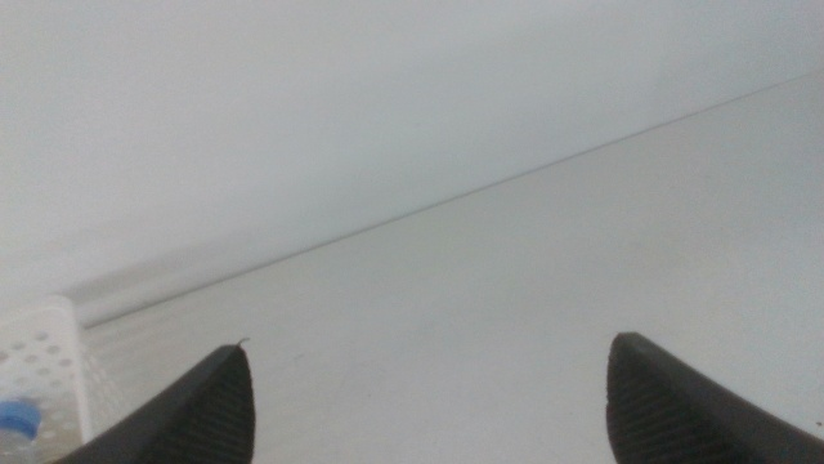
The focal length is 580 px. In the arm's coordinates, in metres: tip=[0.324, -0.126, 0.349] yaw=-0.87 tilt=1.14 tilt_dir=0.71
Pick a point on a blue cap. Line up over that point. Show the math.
Blue cap: pixel (16, 419)
Spot straight below the gripper: below the picture
Gap right in the picture ≈ -0.308 m
Gap up in the picture ≈ 0.142 m
Picture right, in the arm's axes = (cos(yaw), sin(yaw)) = (cos(-0.87), sin(-0.87)) = (0.645, -0.764)
Picture up, in the arm's axes = (-sin(yaw), cos(yaw)) = (0.764, 0.645)
Move = gap right · picture right + gap up · picture up = -0.308 · (0.645, -0.764) + 0.142 · (0.764, 0.645) = (-0.090, 0.327) m
Target = tip + move = (0.324, -0.126) + (-0.090, 0.327) = (0.234, 0.201) m
Length of the move = √((-0.090)² + 0.327²) = 0.339 m
Lined up already (within 0.02 m)? 0.339 ≥ 0.02, so no
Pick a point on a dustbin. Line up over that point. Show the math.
Dustbin: pixel (52, 348)
Spot straight below the gripper: below the picture
Gap right in the picture ≈ -0.268 m
Gap up in the picture ≈ 0.170 m
Picture right, in the arm's axes = (cos(yaw), sin(yaw)) = (cos(-0.87), sin(-0.87)) = (0.645, -0.764)
Picture up, in the arm's axes = (-sin(yaw), cos(yaw)) = (0.764, 0.645)
Move = gap right · picture right + gap up · picture up = -0.268 · (0.645, -0.764) + 0.170 · (0.764, 0.645) = (-0.043, 0.314) m
Target = tip + move = (0.324, -0.126) + (-0.043, 0.314) = (0.281, 0.188) m
Length of the move = √((-0.043)² + 0.314²) = 0.317 m
Lined up already (within 0.02 m)? 0.317 ≥ 0.02, so no
